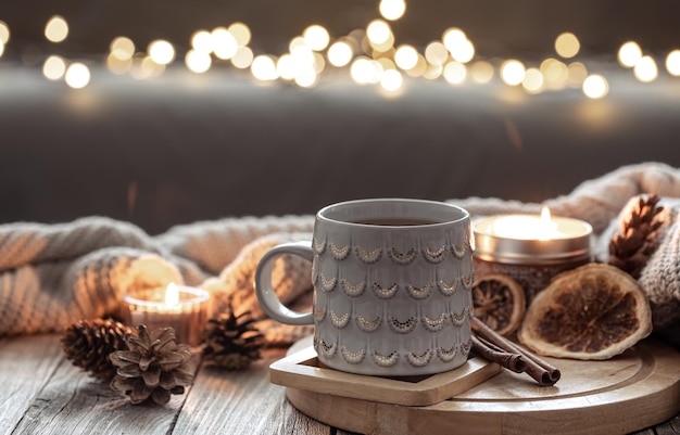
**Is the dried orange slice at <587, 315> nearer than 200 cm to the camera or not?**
Yes

